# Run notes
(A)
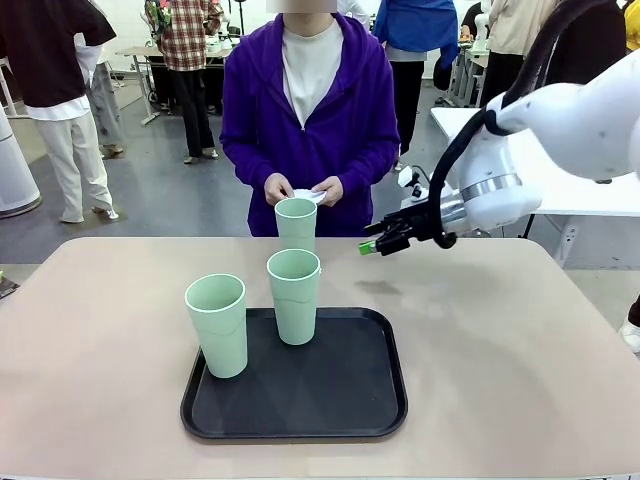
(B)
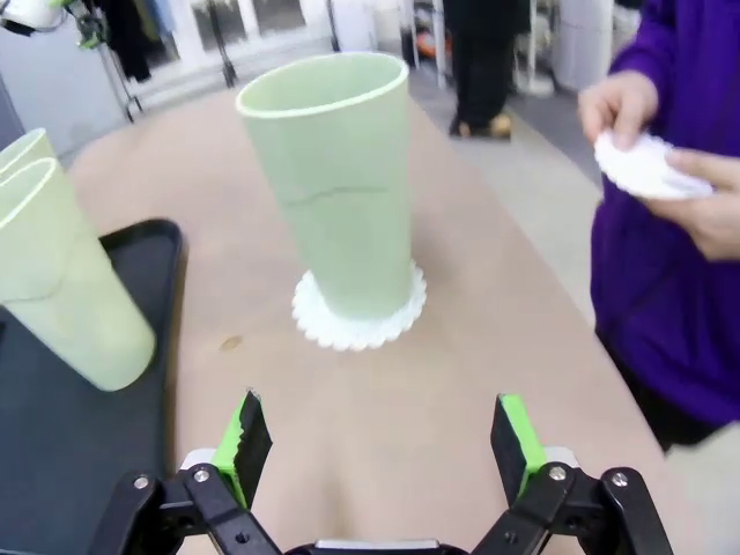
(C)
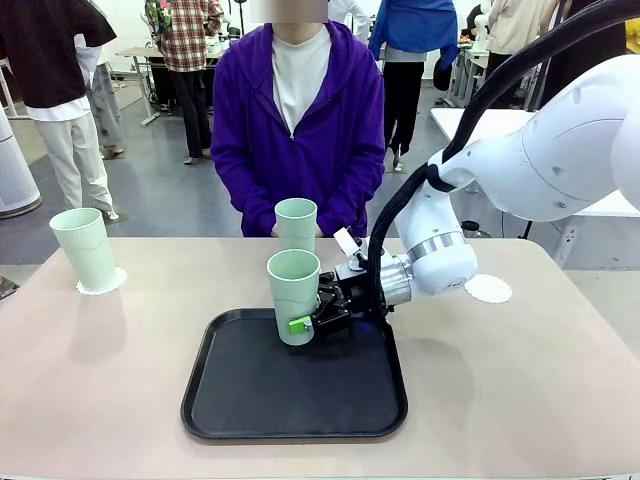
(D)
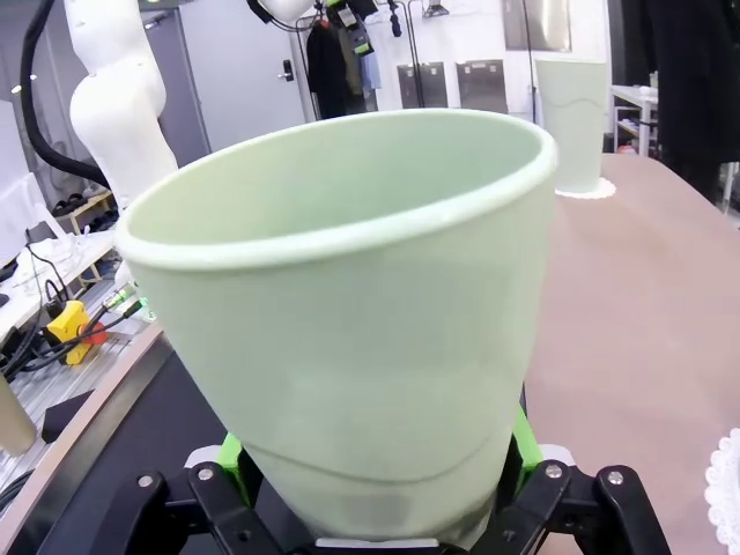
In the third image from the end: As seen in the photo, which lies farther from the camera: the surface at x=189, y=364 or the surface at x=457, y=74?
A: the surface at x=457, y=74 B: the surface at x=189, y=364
A

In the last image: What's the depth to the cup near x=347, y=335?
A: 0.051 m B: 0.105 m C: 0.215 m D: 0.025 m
A

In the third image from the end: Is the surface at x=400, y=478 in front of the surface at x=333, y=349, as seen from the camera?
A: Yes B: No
A

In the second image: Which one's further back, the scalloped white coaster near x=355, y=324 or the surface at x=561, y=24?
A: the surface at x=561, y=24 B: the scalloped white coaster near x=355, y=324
A

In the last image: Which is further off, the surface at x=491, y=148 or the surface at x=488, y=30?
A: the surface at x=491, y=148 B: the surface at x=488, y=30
B

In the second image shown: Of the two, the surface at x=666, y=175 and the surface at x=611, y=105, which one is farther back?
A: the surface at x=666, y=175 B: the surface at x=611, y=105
B

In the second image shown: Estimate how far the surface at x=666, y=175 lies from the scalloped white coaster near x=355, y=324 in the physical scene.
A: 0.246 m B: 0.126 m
A

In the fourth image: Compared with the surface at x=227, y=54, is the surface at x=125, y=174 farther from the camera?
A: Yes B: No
B

